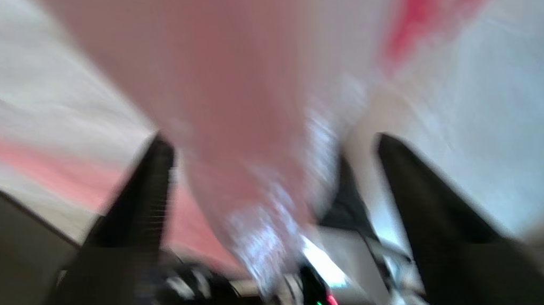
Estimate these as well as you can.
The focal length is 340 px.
Between the surface at (28, 234) and the surface at (420, 132), the object deeper in the scene is the surface at (28, 234).
From where the picture was taken, the surface at (522, 175) is about 74cm away.
The Euclidean distance from the surface at (40, 274) to the surface at (28, 234) measures 11cm.
The distance separating the surface at (530, 115) and the surface at (522, 175) is roughly 18cm.
Comparing the surface at (40, 274) and the surface at (530, 115), the more distant object is the surface at (40, 274).
The distance between the lens and the surface at (529, 109) is 61cm.
The camera sees the surface at (538, 238) at a depth of 91cm.
